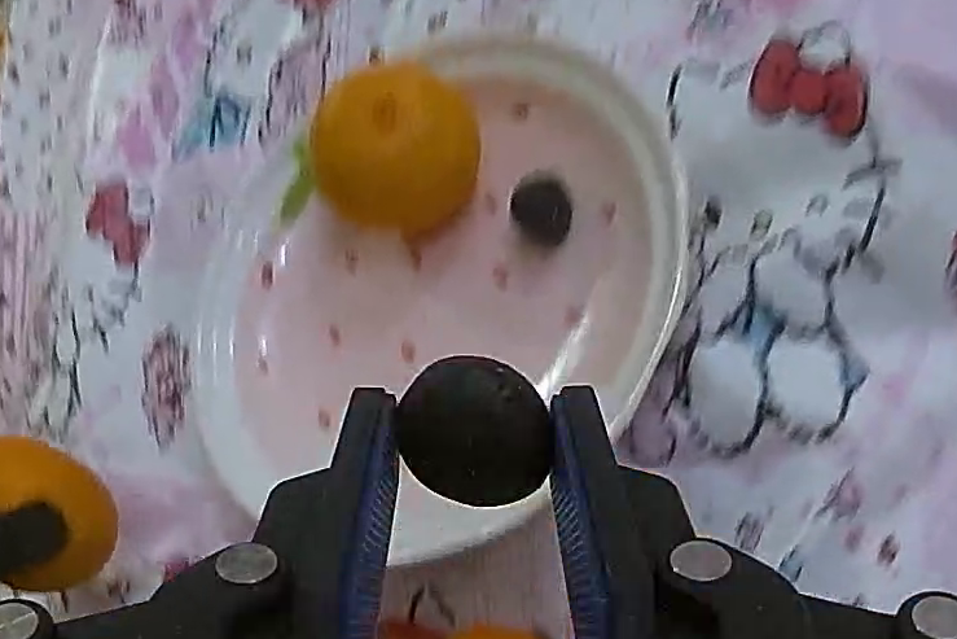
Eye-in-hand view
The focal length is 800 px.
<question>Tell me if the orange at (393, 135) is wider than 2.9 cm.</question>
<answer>Yes.</answer>
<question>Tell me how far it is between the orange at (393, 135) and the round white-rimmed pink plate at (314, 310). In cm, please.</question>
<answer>8.6 cm.</answer>
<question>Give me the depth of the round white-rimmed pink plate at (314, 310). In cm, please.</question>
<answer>31.5 cm.</answer>
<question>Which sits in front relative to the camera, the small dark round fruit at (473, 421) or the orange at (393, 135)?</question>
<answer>The small dark round fruit.</answer>
